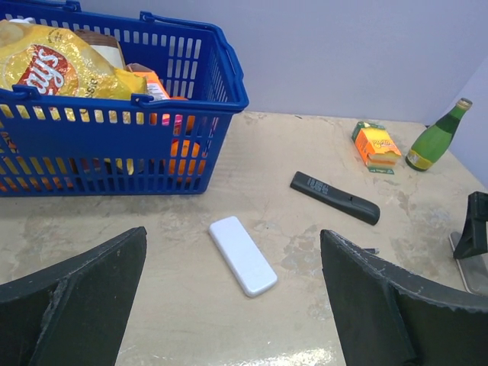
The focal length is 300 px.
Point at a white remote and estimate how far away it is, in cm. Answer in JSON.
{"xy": [256, 277], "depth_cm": 43.2}
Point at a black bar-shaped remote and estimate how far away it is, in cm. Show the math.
Position in the image: (354, 206)
Edges: (294, 178), (379, 217)
Size in pixels = √((379 − 294)² + (217 − 178)²) = 94 px
Actual size ≈ 17.9 cm
Depth = focal length × actual size / size in pixels = 300 × 17.9 / 94 = 57.1 cm
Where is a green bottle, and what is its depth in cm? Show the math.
Position in the image: (431, 145)
Edges: (432, 125), (449, 143)
Size in pixels = √((449 − 432)² + (143 − 125)²) = 25 px
Actual size ≈ 5.7 cm
Depth = focal length × actual size / size in pixels = 300 × 5.7 / 25 = 68.4 cm
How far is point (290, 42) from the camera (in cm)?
65.7
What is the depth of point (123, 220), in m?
0.467
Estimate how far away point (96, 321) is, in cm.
9.8
